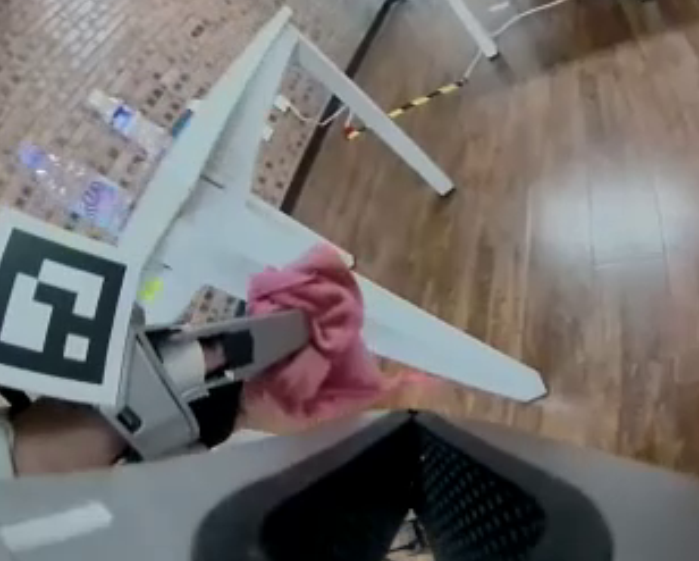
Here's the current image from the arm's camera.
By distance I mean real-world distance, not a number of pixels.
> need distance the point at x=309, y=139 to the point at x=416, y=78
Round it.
Straight line: 0.83 m.
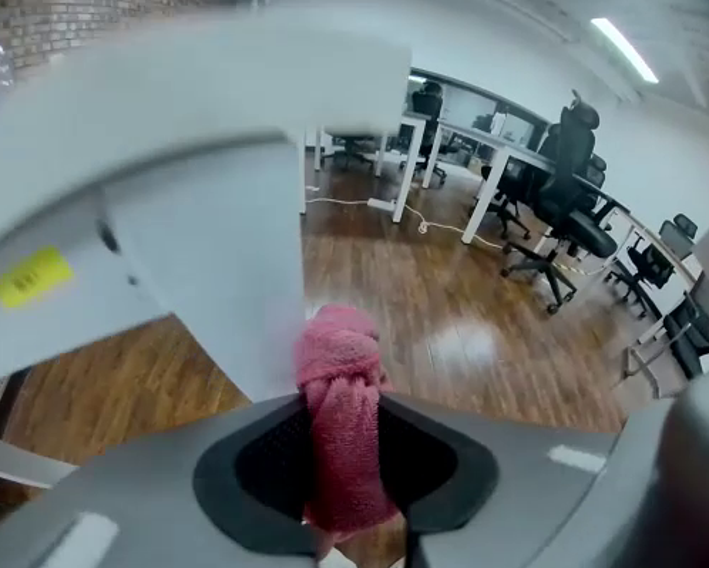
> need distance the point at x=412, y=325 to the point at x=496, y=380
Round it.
Straight line: 0.44 m.
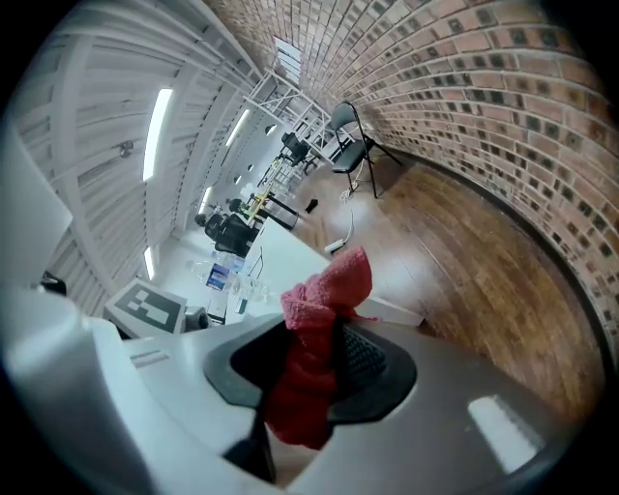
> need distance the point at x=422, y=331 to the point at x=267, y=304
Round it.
Straight line: 0.77 m.
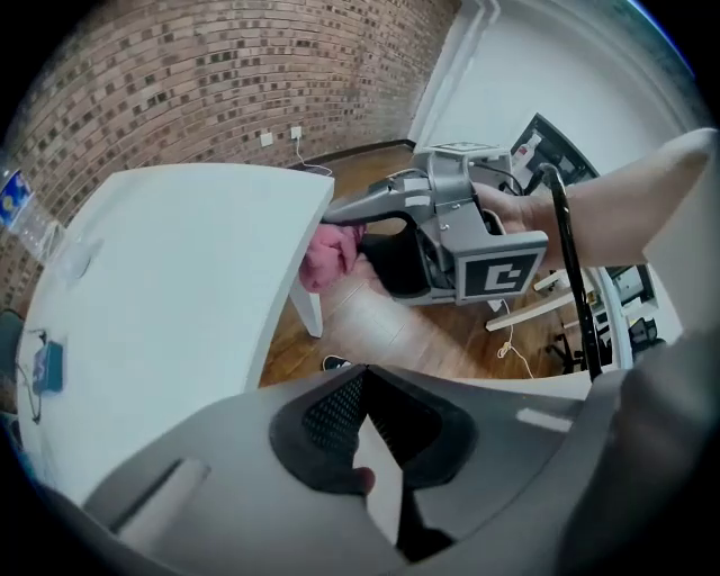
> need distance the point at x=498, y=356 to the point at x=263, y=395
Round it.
Straight line: 1.36 m.
